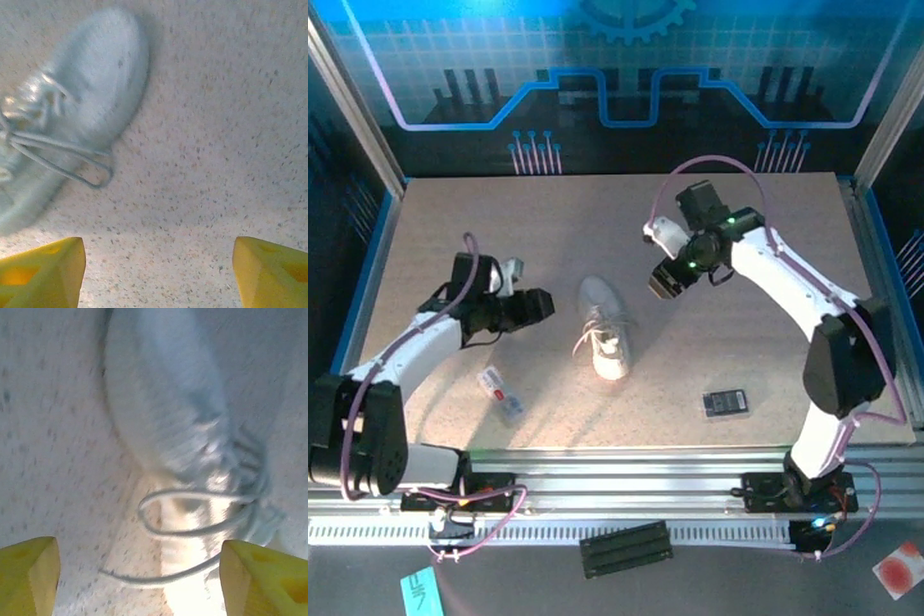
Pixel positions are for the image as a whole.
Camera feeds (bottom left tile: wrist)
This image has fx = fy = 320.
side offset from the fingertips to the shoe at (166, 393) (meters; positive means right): 0.015
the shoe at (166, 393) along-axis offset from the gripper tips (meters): 0.106
